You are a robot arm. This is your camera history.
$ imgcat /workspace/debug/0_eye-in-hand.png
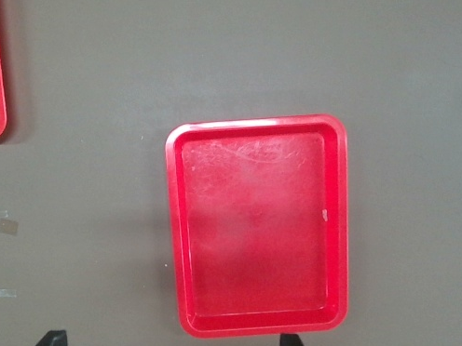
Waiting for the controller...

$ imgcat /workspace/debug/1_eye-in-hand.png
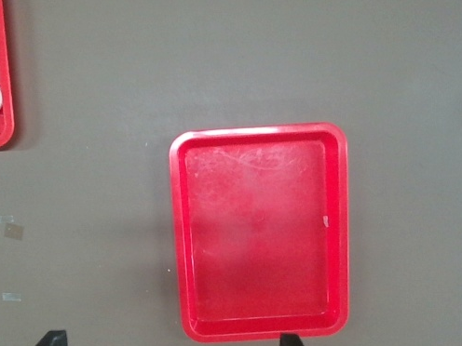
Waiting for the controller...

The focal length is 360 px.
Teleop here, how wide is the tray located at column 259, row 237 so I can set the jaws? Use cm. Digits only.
26.6
